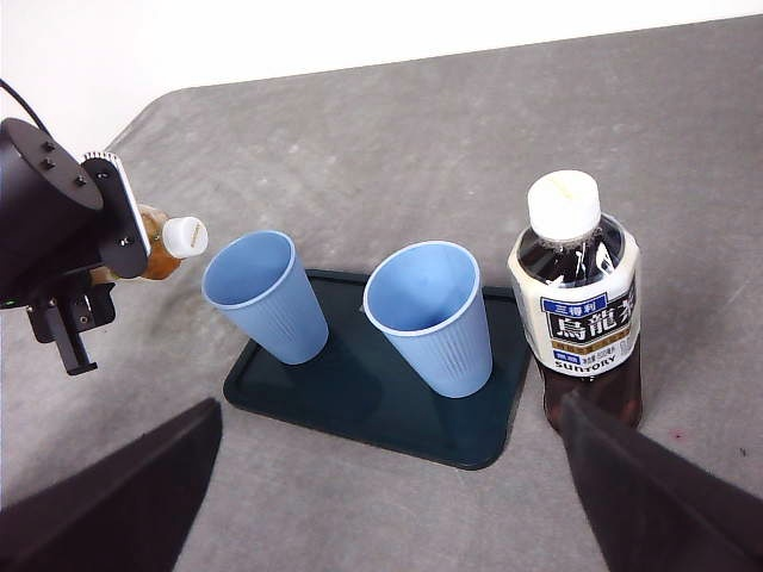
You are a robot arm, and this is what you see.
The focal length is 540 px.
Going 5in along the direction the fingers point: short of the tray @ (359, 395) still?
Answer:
Yes.
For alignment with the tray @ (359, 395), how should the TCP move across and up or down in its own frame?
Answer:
Left 2.7cm, down 17.7cm.
